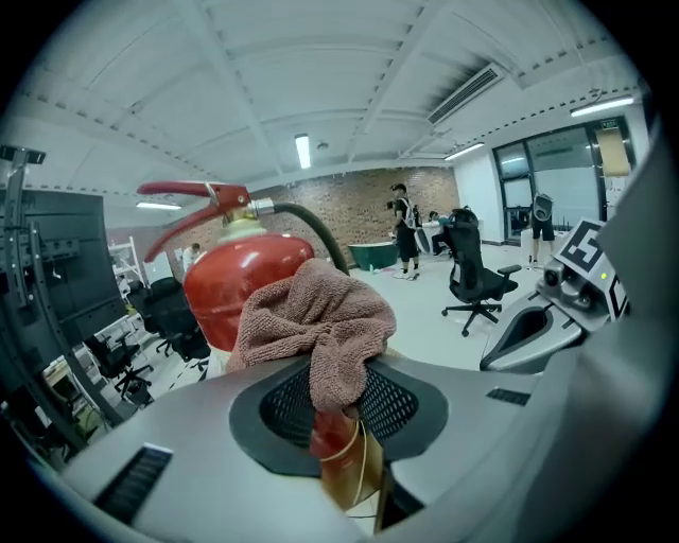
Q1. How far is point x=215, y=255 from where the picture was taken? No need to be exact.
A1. That's 10cm.

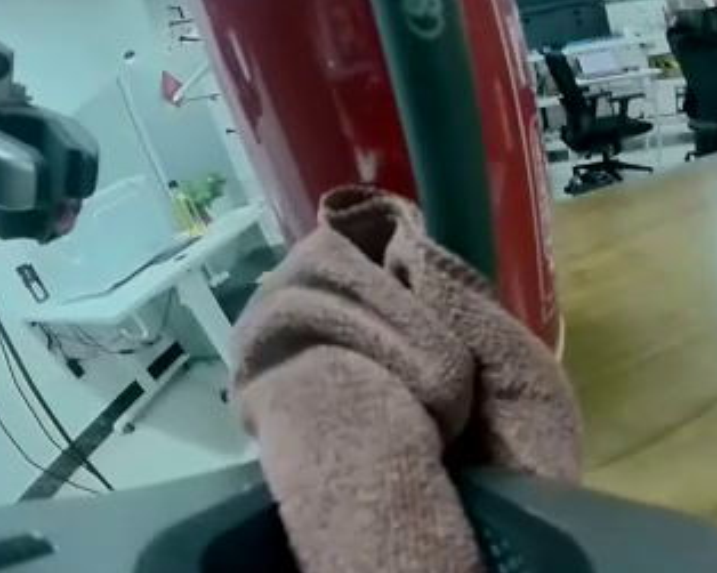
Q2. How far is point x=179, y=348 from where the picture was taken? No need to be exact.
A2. That's 199cm.

